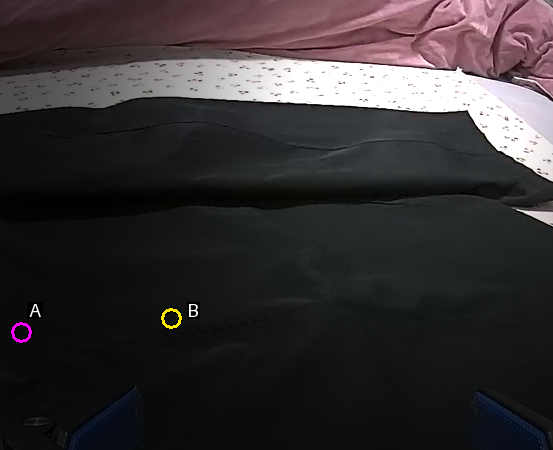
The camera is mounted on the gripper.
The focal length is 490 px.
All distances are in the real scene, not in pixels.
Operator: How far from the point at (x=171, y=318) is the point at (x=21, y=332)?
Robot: distance from the point at (x=21, y=332) to the point at (x=171, y=318) is roughly 8.4 centimeters
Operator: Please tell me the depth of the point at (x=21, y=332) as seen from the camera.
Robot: The point at (x=21, y=332) sits 23.8 centimeters from the camera.
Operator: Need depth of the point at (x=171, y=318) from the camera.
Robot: The camera sees the point at (x=171, y=318) at a depth of 25.8 centimeters.
